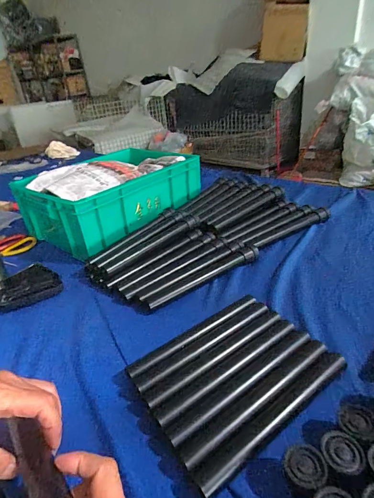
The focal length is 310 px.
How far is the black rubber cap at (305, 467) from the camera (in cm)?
27.3
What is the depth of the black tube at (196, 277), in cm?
56.5
